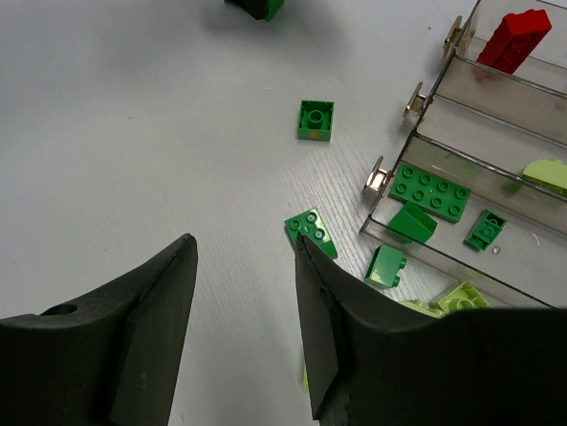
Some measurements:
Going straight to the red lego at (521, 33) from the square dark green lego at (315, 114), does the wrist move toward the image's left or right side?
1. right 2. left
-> 1. right
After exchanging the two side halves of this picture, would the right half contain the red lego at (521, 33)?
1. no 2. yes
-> 1. no
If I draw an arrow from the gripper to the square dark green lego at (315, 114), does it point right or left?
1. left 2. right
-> 2. right
